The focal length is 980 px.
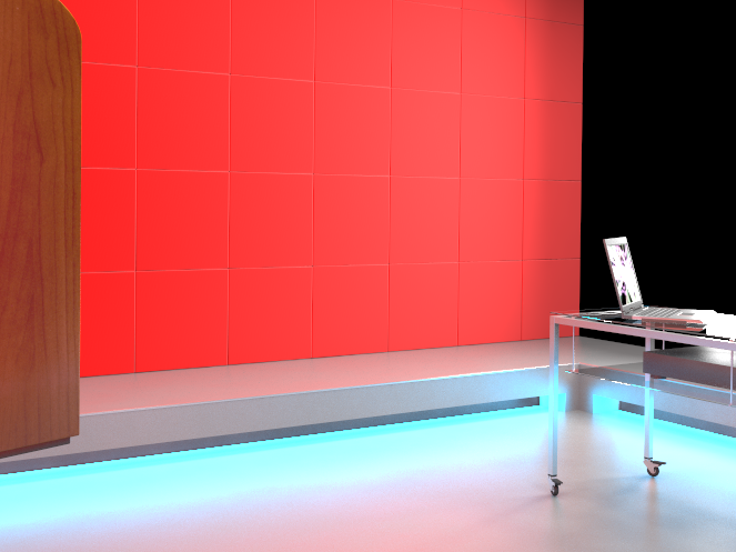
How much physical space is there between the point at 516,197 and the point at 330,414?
7.28 ft

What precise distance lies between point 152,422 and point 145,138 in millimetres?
1477

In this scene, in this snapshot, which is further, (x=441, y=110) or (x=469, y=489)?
(x=441, y=110)

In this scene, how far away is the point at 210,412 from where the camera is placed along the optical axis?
13.7 feet

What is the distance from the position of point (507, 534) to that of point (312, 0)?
3088mm

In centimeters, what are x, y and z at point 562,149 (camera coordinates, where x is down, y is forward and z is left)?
(-81, 627, -123)

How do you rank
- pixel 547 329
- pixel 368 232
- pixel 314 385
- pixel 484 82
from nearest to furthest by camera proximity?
pixel 314 385 → pixel 368 232 → pixel 484 82 → pixel 547 329

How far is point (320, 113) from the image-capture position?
17.4 feet

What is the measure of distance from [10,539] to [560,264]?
4045mm

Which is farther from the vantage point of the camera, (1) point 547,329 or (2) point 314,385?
(1) point 547,329

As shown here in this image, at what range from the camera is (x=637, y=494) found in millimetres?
3833

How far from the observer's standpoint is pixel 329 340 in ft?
17.8

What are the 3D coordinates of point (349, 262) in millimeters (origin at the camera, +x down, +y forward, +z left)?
(-75, 5455, 105)

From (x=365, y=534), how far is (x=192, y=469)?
1029mm

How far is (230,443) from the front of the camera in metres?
4.47

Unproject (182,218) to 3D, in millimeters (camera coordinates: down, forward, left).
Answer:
(-289, 4896, 930)

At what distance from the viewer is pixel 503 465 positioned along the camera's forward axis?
4209 millimetres

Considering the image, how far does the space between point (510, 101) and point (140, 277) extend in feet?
8.42

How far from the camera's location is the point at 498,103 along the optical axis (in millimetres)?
5970

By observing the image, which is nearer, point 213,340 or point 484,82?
point 213,340

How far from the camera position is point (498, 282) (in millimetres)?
6057

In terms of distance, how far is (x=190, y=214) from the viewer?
16.1 ft

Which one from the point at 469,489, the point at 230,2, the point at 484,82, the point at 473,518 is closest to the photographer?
the point at 473,518
